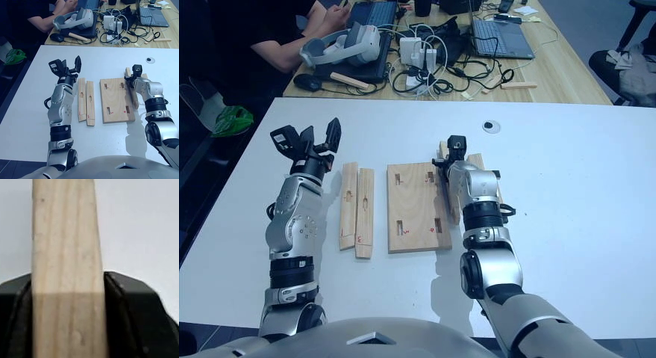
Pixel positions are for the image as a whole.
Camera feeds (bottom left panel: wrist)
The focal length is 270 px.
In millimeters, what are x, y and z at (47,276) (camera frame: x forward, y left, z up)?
(80, 13, -2)

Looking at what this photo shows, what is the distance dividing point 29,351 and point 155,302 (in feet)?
0.121

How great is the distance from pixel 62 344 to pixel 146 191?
8.0cm

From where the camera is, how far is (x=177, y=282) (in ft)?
0.347

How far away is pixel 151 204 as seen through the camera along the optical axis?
0.119m

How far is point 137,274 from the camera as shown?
108 mm

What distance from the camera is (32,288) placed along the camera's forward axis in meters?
0.080

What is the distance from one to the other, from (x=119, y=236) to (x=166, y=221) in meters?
0.020

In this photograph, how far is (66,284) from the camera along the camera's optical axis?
0.259 ft

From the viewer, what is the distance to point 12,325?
68 millimetres

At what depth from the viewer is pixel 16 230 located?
0.387ft

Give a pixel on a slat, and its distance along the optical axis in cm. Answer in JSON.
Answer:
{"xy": [61, 184], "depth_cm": 9.2}

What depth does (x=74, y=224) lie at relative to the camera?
8.7 centimetres

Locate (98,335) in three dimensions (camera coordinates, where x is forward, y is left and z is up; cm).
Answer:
(7.4, -0.2, -1.8)
